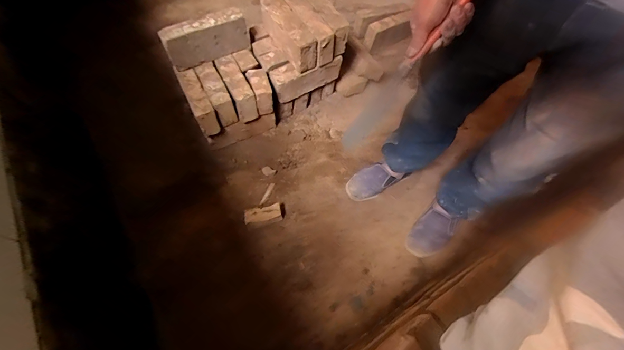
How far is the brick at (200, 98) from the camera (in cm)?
91.3
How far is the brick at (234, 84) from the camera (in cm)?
95.5
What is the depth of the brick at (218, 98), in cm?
93.4
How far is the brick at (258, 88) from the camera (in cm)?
94.9
